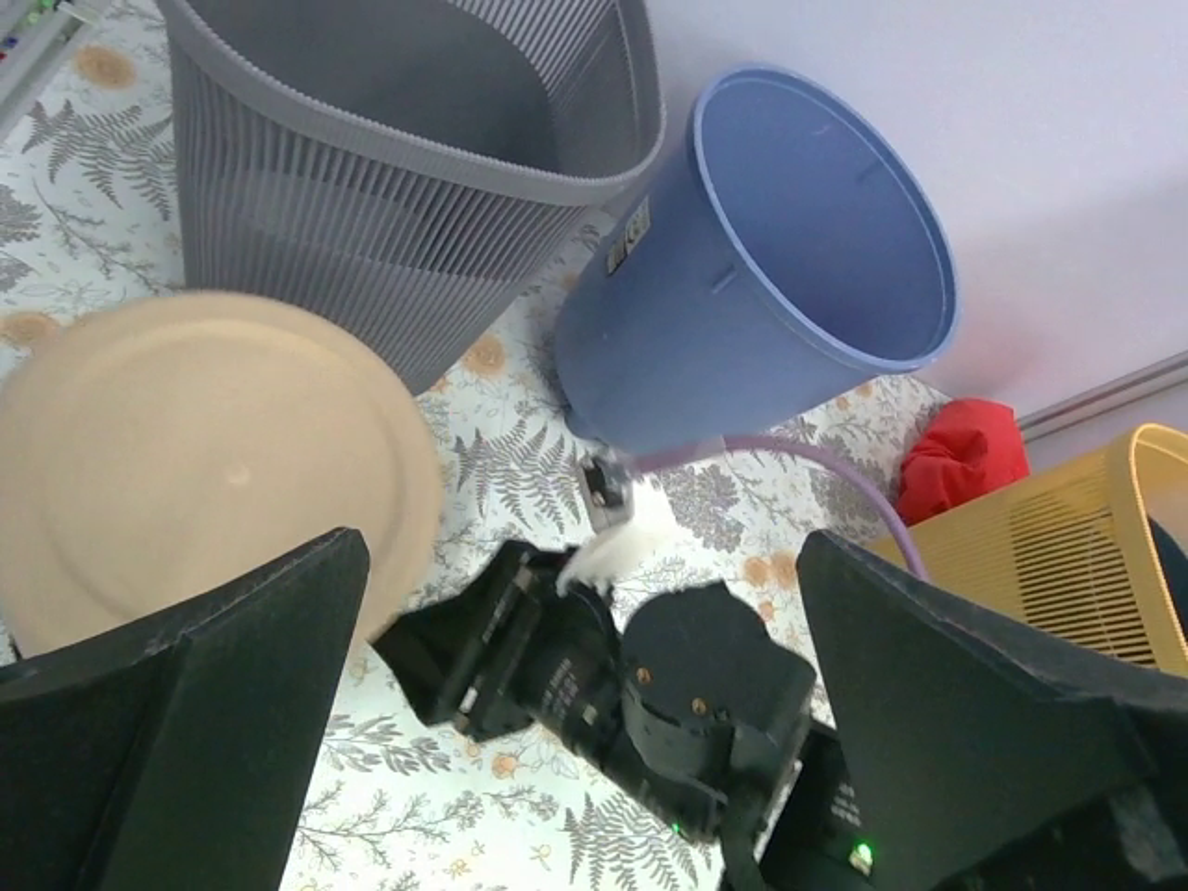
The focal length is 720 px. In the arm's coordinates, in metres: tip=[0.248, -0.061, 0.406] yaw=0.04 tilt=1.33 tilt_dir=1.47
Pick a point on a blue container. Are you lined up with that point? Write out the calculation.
Blue container: pixel (691, 338)
Where the gripper would land, going straight down: (288, 704)
Error right in the image ~ 0.193 m
Error up in the image ~ 0.229 m
Image right, in the arm's axes = (cos(yaw), sin(yaw)) = (cos(0.04), sin(0.04)) = (0.999, 0.040)
Image up, in the arm's axes = (-sin(yaw), cos(yaw)) = (-0.040, 0.999)
Move = error right * image right + error up * image up = 0.193 * (0.999, 0.040) + 0.229 * (-0.040, 0.999) = (0.184, 0.236) m
Goal = tip + move = (0.248, -0.061) + (0.184, 0.236) = (0.432, 0.175) m
Distance to move = sqrt(0.184**2 + 0.236**2) = 0.299 m
Lined up (within 0.02 m)? 0.299 >= 0.02, so no
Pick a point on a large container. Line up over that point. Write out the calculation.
Large container: pixel (390, 158)
Where the gripper would land, going straight down: (288, 704)
Error right in the image ~ -0.032 m, ignoring height (the point only appears right of the landing spot because of the viewpoint)
Error up in the image ~ 0.198 m
Image right, in the arm's axes = (cos(yaw), sin(yaw)) = (cos(0.04), sin(0.04)) = (0.999, 0.040)
Image up, in the arm's axes = (-sin(yaw), cos(yaw)) = (-0.040, 0.999)
Move = error right * image right + error up * image up = -0.032 * (0.999, 0.040) + 0.198 * (-0.040, 0.999) = (-0.040, 0.197) m
Goal = tip + move = (0.248, -0.061) + (-0.040, 0.197) = (0.208, 0.136) m
Distance to move = sqrt((-0.040)**2 + 0.197**2) = 0.201 m
Lined up already (within 0.02 m)? 0.201 >= 0.02, so no
